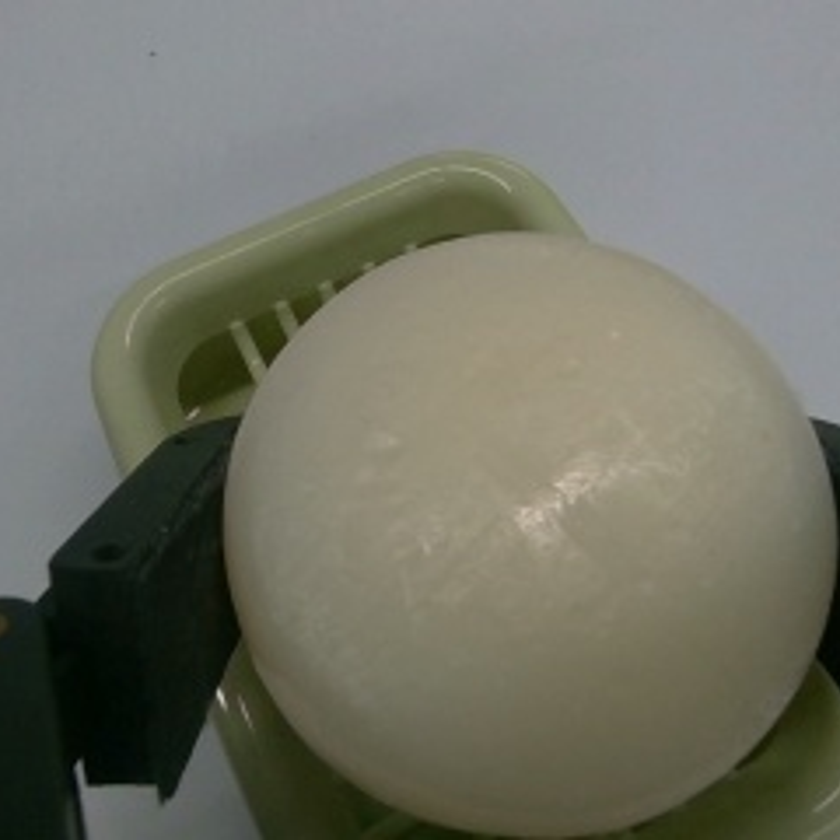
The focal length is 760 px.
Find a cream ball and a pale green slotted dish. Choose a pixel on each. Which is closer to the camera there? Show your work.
Cream ball: at (530, 530), depth ≈ 6.7 cm
Pale green slotted dish: at (201, 323), depth ≈ 13.3 cm
Comparison: 6.7 < 13.3
Closer: cream ball
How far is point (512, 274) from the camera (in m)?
0.080
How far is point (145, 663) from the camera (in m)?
0.067
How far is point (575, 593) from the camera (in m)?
0.066
